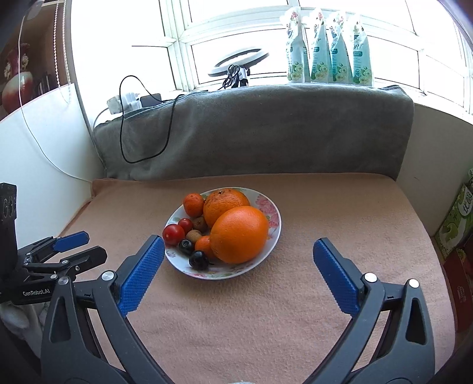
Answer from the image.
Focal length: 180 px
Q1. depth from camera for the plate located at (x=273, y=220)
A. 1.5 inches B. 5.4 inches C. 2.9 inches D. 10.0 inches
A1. D

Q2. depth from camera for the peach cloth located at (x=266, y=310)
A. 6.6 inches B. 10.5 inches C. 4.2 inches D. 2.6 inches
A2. A

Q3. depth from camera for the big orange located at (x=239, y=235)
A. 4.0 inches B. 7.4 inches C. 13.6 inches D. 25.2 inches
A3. B

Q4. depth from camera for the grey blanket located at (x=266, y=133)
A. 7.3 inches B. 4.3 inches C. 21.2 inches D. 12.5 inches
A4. D

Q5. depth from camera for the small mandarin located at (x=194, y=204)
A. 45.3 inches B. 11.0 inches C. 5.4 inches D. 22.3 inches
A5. B

